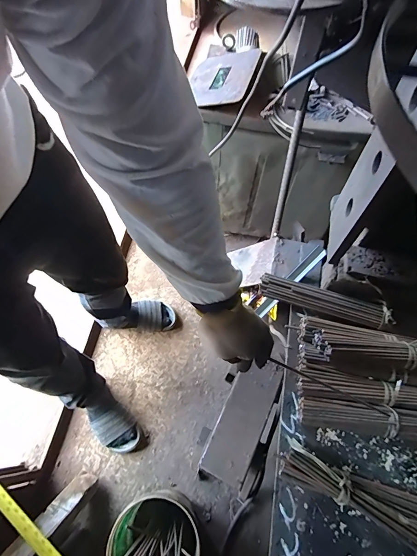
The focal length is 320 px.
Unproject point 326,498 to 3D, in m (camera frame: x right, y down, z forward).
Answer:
(0.200, 0.375, 0.537)

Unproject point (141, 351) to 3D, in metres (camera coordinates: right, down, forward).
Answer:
(-0.219, 0.243, 1.037)

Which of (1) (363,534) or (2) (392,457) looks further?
(2) (392,457)

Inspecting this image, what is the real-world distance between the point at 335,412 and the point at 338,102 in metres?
0.74

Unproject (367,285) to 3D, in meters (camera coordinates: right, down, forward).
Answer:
(0.318, 0.014, 0.632)

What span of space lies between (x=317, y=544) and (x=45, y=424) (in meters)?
0.79

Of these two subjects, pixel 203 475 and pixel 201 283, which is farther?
pixel 203 475

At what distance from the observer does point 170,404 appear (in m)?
0.96

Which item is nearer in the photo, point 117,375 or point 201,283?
point 201,283

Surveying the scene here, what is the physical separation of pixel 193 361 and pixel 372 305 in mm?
574

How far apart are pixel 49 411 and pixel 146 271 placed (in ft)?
1.77

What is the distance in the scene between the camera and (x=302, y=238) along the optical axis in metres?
0.93

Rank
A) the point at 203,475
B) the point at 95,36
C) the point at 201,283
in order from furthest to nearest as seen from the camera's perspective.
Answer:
1. the point at 203,475
2. the point at 201,283
3. the point at 95,36

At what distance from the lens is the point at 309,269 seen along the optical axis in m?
0.83

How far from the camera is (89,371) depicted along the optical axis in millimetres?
848

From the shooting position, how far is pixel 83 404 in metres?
0.85

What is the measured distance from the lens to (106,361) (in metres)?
1.02

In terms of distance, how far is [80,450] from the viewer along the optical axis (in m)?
0.90

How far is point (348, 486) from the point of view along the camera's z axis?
51.9 cm

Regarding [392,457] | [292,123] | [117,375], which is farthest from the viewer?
[117,375]

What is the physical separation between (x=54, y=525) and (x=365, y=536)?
0.64 meters

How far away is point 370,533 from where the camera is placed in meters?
0.52

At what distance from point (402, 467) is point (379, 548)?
0.434 ft
